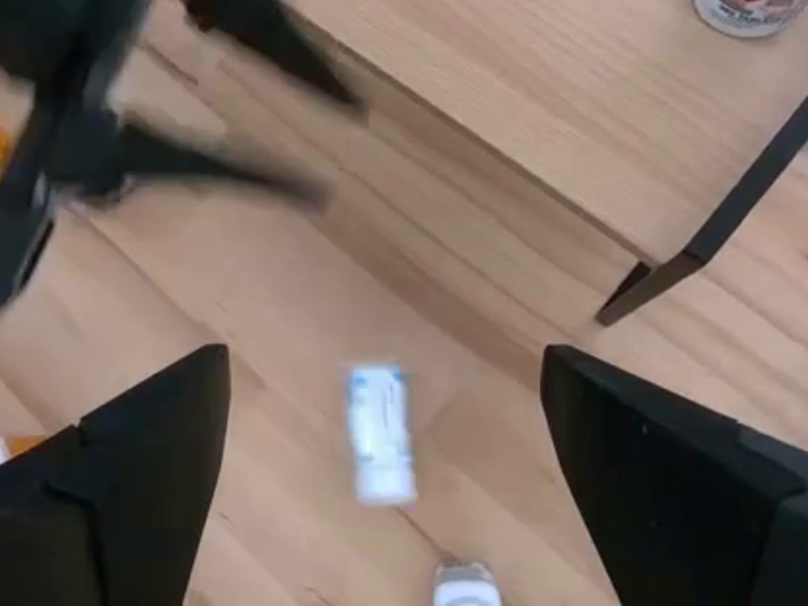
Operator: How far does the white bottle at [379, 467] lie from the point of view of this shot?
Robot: 384 mm
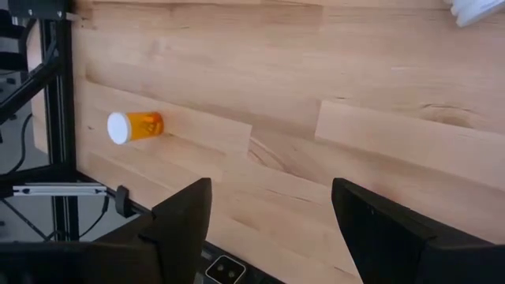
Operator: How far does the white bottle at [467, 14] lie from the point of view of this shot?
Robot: 179 mm
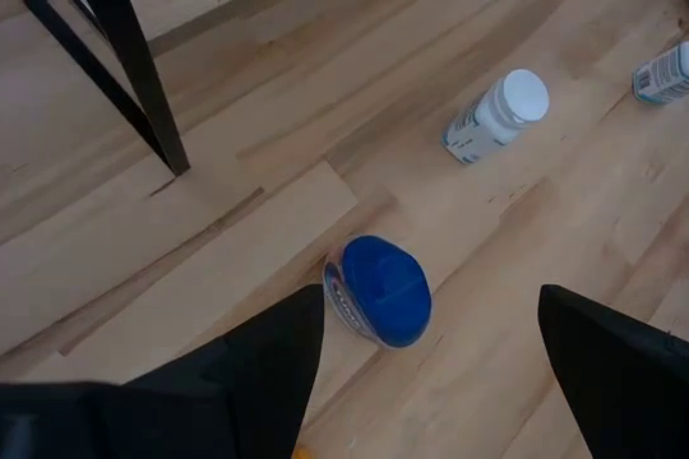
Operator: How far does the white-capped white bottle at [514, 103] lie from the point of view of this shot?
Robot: 283 mm
